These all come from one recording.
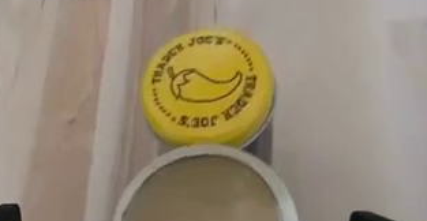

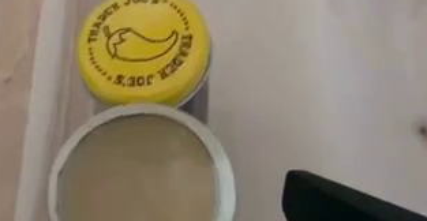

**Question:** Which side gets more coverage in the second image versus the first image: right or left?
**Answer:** right

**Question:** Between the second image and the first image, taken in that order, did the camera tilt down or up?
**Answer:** up

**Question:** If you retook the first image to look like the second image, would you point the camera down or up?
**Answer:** down

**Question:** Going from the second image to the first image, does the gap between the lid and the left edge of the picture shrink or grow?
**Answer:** grow

